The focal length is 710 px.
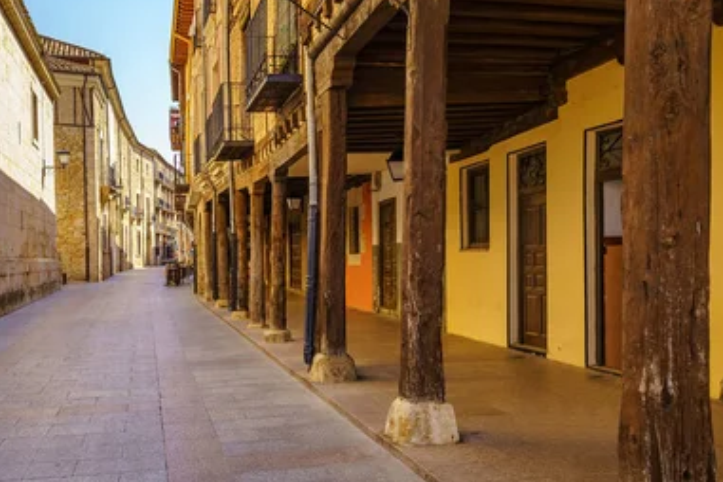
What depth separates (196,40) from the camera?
845 inches

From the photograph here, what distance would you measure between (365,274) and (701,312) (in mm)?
12772

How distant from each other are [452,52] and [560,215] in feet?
7.72

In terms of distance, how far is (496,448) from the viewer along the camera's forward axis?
4.55 m

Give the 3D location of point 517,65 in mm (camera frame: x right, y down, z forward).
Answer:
(1665, -1898, 8002)

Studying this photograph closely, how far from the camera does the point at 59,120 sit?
32.8m

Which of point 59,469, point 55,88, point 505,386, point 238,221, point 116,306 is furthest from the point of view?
point 55,88

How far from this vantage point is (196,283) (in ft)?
76.0

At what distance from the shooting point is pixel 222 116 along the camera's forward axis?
1343 centimetres

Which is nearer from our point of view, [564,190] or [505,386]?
[505,386]

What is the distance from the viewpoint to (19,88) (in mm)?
18048

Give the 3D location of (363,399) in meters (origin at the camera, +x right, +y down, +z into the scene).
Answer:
(0.01, 1.38, 6.13)

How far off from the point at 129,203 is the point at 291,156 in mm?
45615

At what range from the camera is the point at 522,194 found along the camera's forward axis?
9341 mm

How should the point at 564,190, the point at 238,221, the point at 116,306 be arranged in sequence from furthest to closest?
1. the point at 116,306
2. the point at 238,221
3. the point at 564,190

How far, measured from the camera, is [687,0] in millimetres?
2630

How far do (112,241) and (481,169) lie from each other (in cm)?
3488

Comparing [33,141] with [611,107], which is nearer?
[611,107]

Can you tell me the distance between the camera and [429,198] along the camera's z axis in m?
4.77

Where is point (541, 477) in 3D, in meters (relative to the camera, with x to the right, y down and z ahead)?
(0.99, 1.31, 3.97)

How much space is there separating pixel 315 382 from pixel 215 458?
247 centimetres

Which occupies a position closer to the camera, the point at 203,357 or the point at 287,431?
the point at 287,431

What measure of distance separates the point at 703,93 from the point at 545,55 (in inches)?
210
